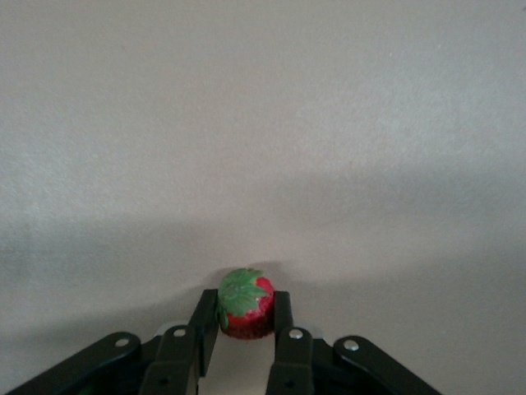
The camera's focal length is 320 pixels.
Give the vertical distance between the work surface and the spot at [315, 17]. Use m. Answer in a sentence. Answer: It's 0.000 metres up.
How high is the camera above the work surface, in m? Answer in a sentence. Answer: It's 0.168 metres up.
